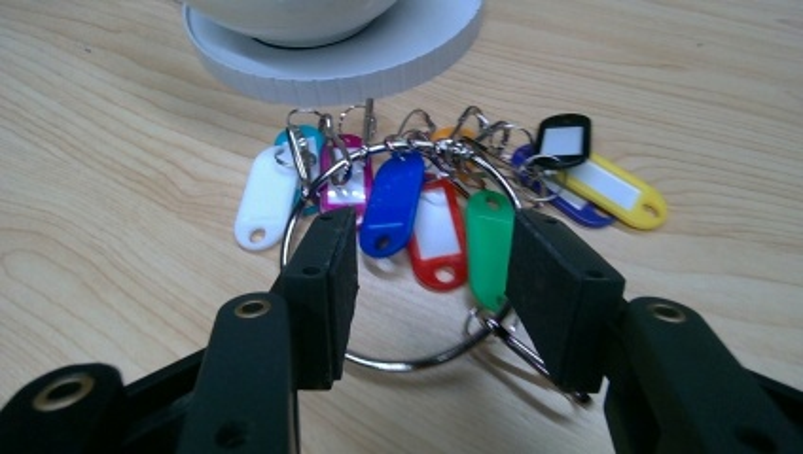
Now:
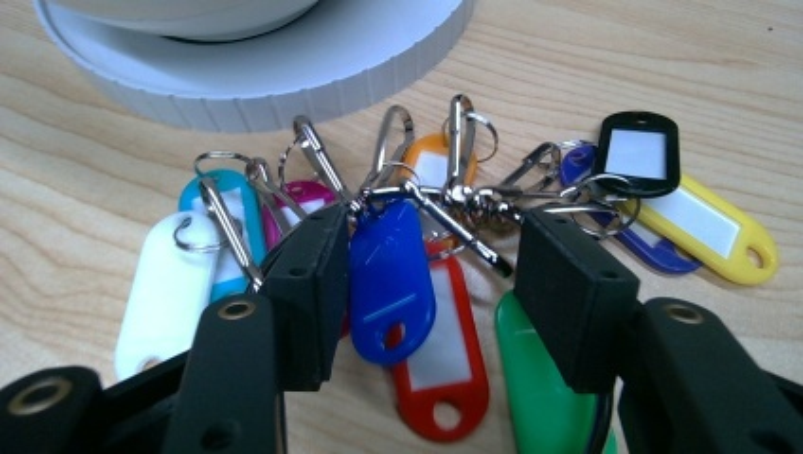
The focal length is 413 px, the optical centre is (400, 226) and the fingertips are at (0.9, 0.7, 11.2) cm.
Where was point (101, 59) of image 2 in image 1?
[227, 57]
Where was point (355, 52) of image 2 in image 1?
[393, 53]
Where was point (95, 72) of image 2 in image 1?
[224, 64]
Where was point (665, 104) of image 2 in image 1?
[613, 92]
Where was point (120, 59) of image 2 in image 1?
[239, 58]
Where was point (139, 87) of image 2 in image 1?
[251, 73]
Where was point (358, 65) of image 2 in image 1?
[395, 61]
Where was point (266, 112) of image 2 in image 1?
[332, 91]
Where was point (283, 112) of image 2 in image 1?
[343, 91]
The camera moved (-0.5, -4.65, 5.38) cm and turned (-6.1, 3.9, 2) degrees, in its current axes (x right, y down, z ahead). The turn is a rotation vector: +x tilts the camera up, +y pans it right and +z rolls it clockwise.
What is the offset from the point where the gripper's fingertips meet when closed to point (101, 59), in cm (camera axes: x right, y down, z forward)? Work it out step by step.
Same point in image 1: (227, 57)
Lens distortion: small
Corrected for the turn = (227, 57) rotated by (6.1, -3.9, -2) degrees = (176, 4)
Parallax in x = 176 - 101 = 75 px
Pixels from centre = 176 - 400 = -224 px
Depth = (focal length * move right - pixels from centre * move ahead) / parallax = (413 * (-0.5) - (-224) * 5.38) / 75 = (-206.5 - (-1205.12)) / 75 = 998.62 / 75 = 13.3 cm
Right of the camera: about -9.8 cm
Down from the camera: about -5.5 cm
From the fingertips = (right, down, depth) - fingertips = (-9.8, -5.5, 13.3) - (0.9, 0.7, 11.2) = (-10.7, -6.2, 2.1) cm
If I closed now, would that point be between the fingertips? no
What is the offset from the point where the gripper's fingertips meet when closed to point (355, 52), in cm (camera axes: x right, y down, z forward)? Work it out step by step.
Same point in image 1: (393, 53)
Lens distortion: small
Corrected for the turn = (393, 53) rotated by (6.1, -3.9, -2) degrees = (356, -1)
Parallax in y = -1 - 52 = -53 px
Pixels from centre = -1 - 226 = -227 px
Depth = (focal length * move down - pixels from centre * move ahead) / parallax = (413 * (-4.65) - (-227) * 5.38) / (-53) = (-1920.45 - (-1221.26)) / (-53) = -699.19 / (-53) = 13.2 cm
Right of the camera = (x - centre x) * depth / focal length = (355 - 400) * 13.2 / 413 = -1.4 cm
Down from the camera = (y - centre y) * depth / focal length = (52 - 226) * 13.2 / 413 = -5.6 cm
From the fingertips = (right, down, depth) - fingertips = (-1.4, -5.6, 13.2) - (0.9, 0.7, 11.2) = (-2.3, -6.3, 2.0) cm
If I closed now, would that point be between the fingertips? no
